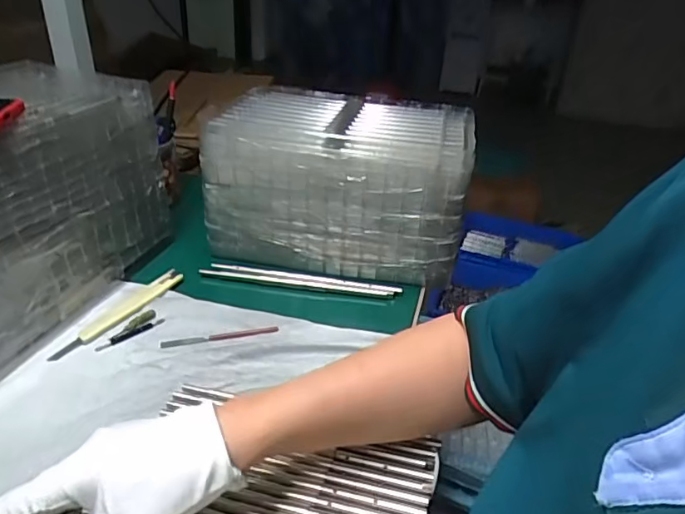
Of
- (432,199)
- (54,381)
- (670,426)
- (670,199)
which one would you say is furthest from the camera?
(432,199)

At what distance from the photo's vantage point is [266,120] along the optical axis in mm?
571

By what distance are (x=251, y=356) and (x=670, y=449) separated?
0.366 metres

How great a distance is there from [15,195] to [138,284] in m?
0.164

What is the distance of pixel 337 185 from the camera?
0.549 meters

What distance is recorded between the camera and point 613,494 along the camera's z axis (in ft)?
0.578

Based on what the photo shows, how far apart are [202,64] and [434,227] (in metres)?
2.142

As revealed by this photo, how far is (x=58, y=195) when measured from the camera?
46.8cm

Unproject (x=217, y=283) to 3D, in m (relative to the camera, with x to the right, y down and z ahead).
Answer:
(-0.136, 0.028, 0.592)

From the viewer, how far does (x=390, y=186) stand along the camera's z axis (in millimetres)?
544

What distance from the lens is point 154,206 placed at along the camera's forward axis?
0.593 m

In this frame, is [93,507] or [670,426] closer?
[670,426]

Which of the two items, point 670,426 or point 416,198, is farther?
point 416,198

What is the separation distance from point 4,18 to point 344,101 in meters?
1.272

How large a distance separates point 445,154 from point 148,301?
1.078 ft

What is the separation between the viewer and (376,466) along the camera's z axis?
39.3 centimetres

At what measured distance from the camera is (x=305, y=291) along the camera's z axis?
58.2 cm

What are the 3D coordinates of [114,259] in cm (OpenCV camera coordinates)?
(-23.4, 0.3, 55.9)

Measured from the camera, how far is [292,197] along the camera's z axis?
0.561 meters

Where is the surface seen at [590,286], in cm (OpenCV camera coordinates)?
(12.4, 1.5, 26.9)

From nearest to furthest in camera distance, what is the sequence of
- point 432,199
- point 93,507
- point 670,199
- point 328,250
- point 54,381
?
1. point 670,199
2. point 93,507
3. point 54,381
4. point 432,199
5. point 328,250

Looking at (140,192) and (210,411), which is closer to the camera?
(210,411)

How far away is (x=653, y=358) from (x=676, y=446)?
43mm
